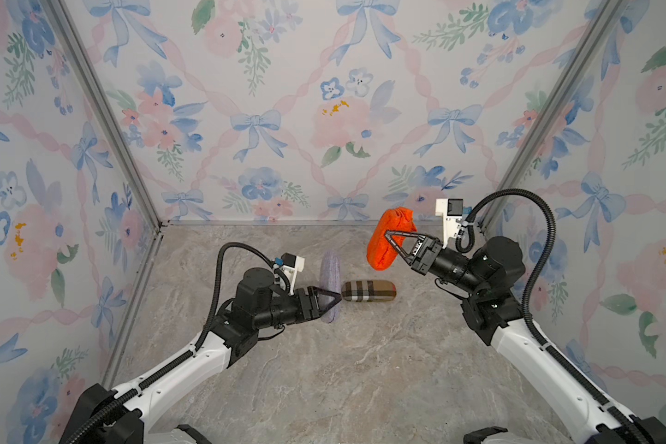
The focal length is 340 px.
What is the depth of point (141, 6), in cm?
76.7
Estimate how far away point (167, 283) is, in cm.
107.6
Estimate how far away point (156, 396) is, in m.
0.46
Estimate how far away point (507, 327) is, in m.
0.54
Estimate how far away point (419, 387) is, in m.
0.88
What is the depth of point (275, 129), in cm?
100.0
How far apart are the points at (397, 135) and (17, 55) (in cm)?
90.2
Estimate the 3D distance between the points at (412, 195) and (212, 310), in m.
0.87
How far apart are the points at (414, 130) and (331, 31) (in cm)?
36.2
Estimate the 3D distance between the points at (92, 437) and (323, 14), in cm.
92.2
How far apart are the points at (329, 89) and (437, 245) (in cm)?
55.7
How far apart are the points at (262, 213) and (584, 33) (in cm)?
98.3
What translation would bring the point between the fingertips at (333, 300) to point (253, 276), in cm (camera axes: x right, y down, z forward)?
-15.6, -5.8, -13.2
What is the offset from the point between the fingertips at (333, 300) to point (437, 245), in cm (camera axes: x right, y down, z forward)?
16.8, -11.4, -15.4
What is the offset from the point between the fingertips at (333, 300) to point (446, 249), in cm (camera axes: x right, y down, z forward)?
19.6, -10.8, -12.3
